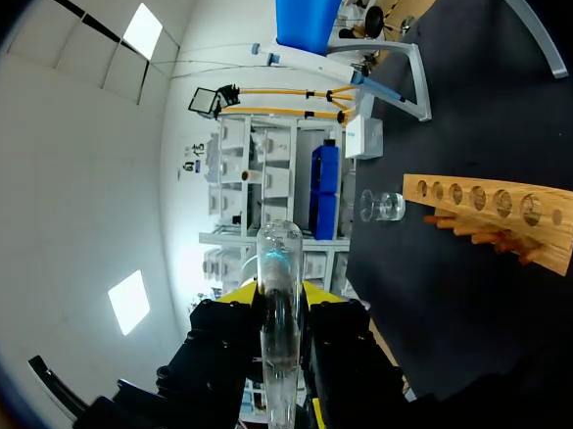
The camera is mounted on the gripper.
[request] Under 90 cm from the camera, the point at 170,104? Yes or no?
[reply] no
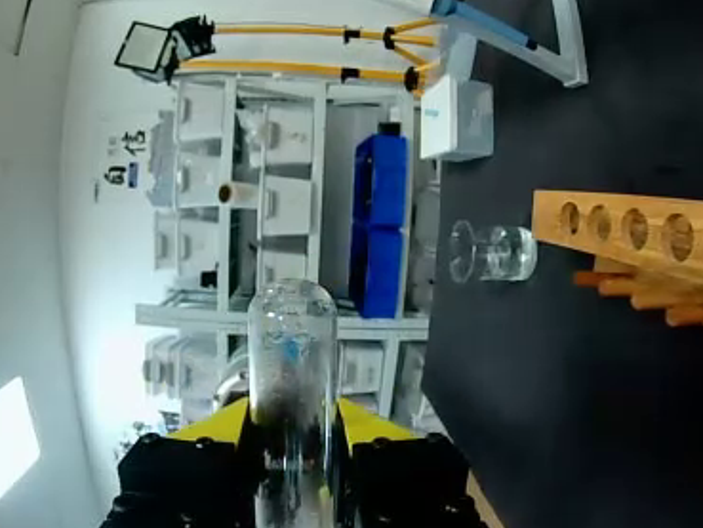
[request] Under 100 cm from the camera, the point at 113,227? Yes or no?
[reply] no
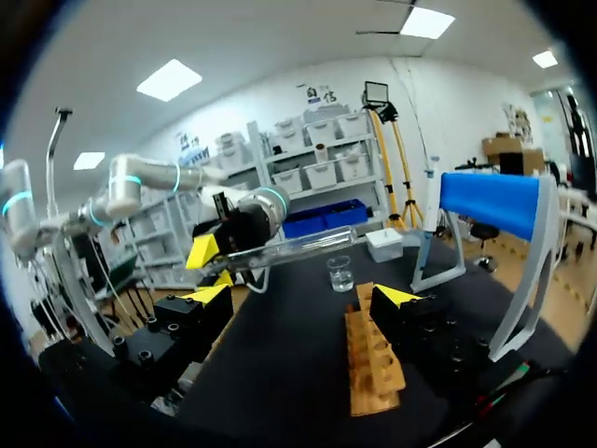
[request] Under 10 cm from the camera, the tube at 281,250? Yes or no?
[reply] no
